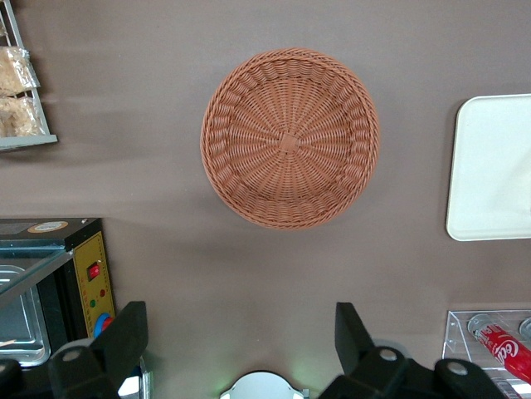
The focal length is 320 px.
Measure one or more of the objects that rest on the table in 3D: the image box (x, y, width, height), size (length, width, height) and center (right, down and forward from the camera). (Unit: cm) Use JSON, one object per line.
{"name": "round wicker basket", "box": [201, 48, 178, 181], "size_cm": [28.4, 28.1, 6.1], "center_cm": [4.1, -9.5, 55.5]}

